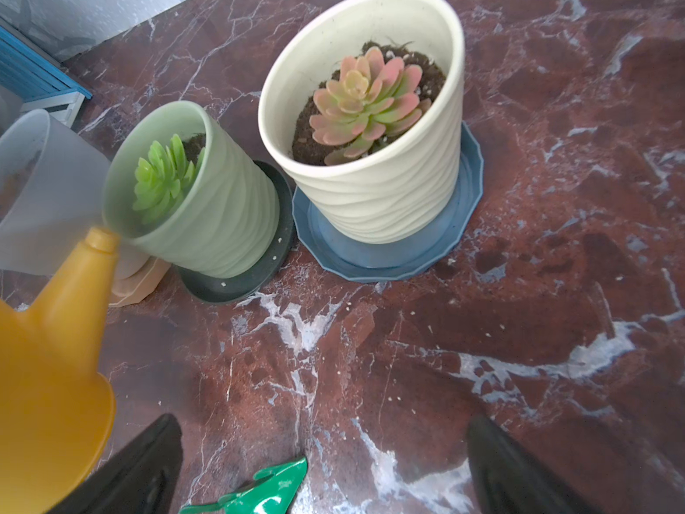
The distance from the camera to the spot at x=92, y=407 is 14.7 centimeters.
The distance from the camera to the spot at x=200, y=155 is 20.3 centimeters.
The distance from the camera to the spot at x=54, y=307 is 14.2 centimeters.
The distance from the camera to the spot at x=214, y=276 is 24.8 centimeters.
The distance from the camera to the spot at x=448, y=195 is 19.4 centimeters.
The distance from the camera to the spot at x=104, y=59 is 50.0 centimeters.
